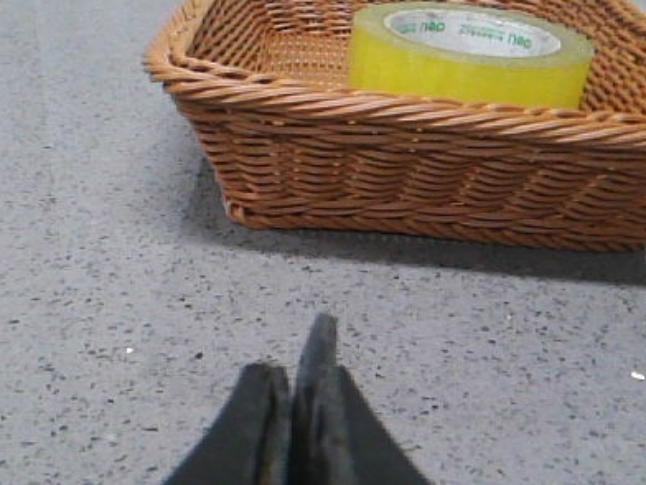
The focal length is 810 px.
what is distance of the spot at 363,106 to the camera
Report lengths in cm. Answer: Its depth is about 26.7 centimeters.
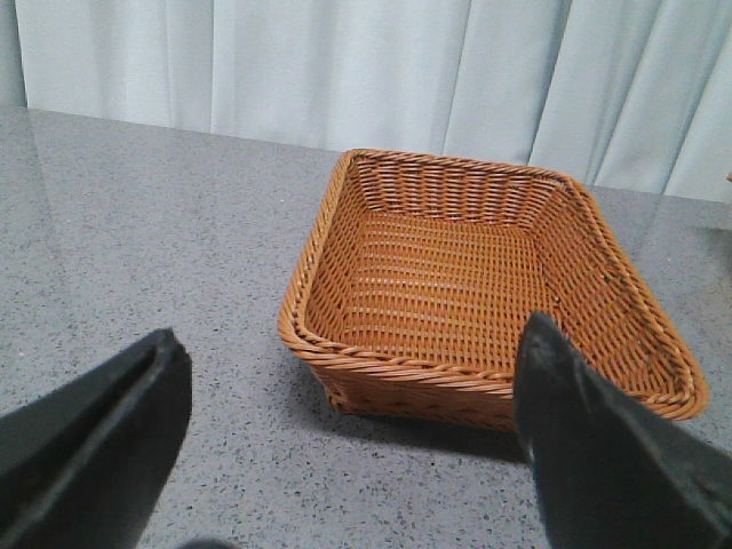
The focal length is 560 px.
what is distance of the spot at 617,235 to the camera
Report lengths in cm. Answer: Its depth is about 63.2 centimeters.
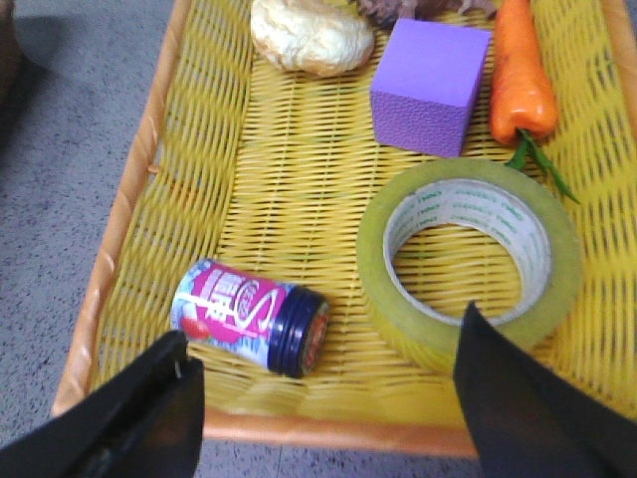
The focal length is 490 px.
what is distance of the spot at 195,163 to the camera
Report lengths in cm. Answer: Its depth is about 33.9 centimeters.
